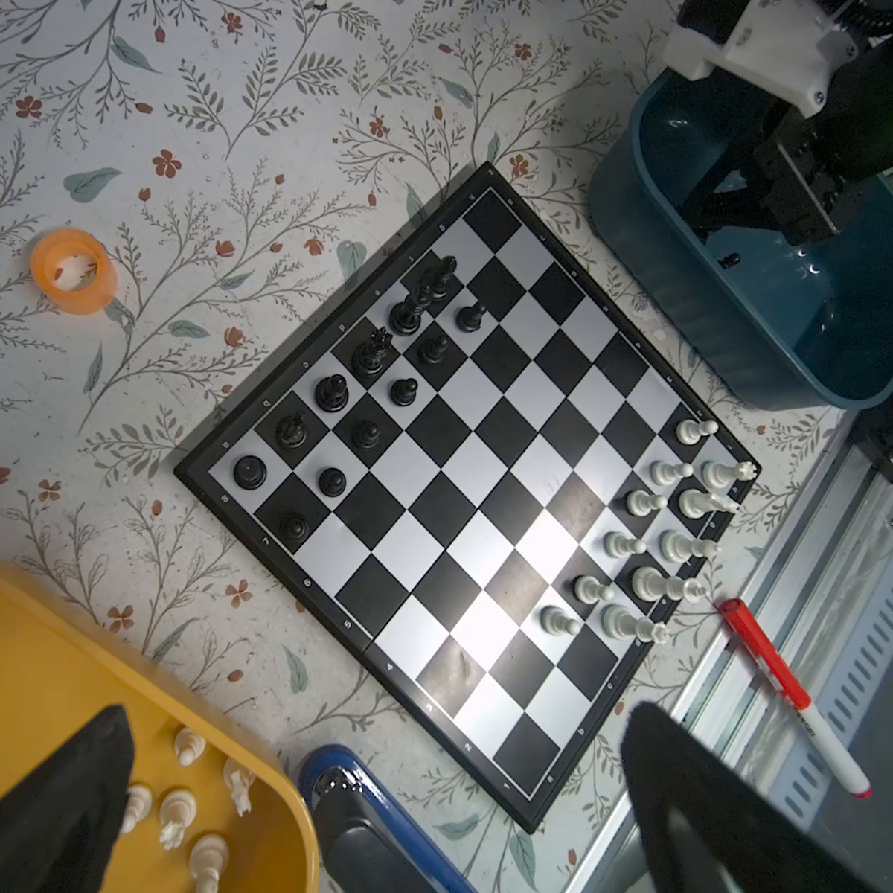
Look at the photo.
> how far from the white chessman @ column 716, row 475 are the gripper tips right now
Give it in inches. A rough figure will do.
13 inches
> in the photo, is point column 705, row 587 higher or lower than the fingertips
higher
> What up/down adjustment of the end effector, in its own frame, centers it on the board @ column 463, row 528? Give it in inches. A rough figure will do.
down by 4 inches
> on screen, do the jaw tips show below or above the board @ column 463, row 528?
below
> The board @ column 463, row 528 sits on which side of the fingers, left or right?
right
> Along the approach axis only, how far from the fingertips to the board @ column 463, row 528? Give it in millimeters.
189 millimeters
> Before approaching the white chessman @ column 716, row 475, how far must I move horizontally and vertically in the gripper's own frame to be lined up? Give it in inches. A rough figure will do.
right by 9 inches / down by 3 inches
